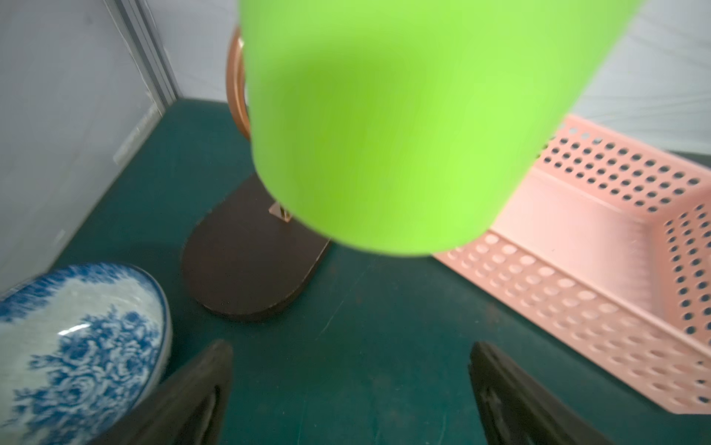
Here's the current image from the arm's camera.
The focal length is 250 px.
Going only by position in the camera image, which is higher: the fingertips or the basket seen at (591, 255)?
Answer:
the basket seen at (591, 255)
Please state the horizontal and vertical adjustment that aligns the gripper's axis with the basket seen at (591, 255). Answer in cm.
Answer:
right by 27.3 centimeters / down by 7.7 centimeters
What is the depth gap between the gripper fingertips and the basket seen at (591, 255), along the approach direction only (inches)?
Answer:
about 6.7 inches
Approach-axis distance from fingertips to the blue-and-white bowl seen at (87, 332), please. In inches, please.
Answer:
about 2.6 inches
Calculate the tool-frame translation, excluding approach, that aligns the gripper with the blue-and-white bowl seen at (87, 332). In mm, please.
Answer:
left by 195 millimeters / down by 66 millimeters
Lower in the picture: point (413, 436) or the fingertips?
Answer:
point (413, 436)
